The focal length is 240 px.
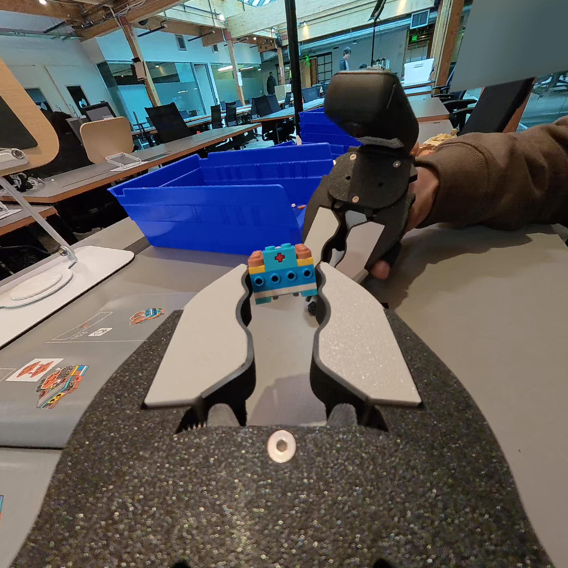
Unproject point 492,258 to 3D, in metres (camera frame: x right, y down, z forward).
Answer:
(0.236, -0.029, 0.270)

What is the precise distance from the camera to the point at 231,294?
0.334 feet

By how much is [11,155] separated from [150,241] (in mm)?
191

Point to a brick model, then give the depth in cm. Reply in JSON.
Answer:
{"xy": [281, 272], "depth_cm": 11.8}

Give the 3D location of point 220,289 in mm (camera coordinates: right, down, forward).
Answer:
(-28, 3, 105)

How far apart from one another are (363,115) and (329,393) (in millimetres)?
155

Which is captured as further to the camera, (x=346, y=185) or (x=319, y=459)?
(x=346, y=185)

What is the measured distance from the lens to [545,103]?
133.82 inches

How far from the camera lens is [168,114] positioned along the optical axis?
8.693 feet

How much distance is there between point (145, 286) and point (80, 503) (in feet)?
1.043

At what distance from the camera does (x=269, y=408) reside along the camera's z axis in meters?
0.175

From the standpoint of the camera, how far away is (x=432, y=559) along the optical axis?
37 millimetres

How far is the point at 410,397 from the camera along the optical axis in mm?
63

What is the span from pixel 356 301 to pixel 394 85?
0.128 m

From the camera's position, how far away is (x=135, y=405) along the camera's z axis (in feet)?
0.201

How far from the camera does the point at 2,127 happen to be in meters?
0.325

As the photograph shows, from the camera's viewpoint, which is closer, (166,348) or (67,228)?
(166,348)

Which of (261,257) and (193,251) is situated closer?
(261,257)
